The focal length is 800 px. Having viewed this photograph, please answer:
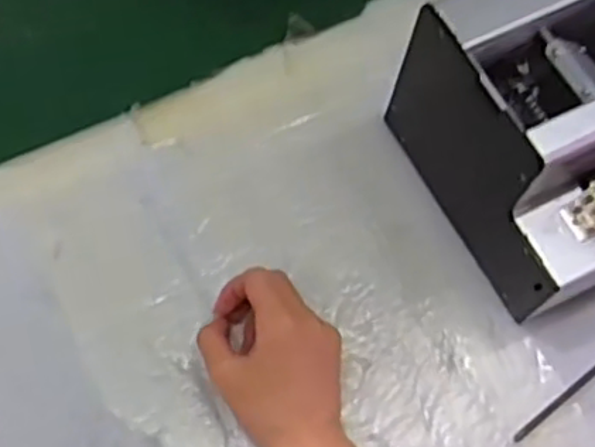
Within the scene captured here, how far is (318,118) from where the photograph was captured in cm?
61.7

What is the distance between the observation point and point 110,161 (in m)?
0.589

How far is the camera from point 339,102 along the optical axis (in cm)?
62.4

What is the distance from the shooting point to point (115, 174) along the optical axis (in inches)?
23.02

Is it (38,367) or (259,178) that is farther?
(259,178)

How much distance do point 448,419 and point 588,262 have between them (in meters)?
0.132

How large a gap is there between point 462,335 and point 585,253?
9.8cm

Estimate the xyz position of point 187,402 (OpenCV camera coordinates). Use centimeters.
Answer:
(-7.4, 11.8, 52.4)

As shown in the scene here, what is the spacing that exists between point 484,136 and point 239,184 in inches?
7.19

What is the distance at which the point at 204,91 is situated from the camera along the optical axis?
62.7 centimetres

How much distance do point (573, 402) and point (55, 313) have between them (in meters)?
0.352

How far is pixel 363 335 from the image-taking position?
55.3 cm

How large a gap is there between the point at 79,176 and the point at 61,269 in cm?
7.3

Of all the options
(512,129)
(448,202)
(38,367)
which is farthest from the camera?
(448,202)

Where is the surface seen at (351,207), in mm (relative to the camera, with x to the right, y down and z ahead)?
(37, -11, 588)

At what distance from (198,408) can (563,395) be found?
23.9 centimetres

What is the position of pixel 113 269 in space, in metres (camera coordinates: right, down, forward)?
(-0.131, 0.033, 0.559)

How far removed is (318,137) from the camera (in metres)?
0.609

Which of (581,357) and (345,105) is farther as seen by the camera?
(345,105)

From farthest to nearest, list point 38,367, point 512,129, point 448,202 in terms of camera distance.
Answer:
point 448,202
point 38,367
point 512,129

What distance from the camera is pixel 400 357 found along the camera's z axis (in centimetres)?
54.7

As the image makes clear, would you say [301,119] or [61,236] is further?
[301,119]

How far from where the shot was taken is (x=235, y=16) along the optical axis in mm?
698
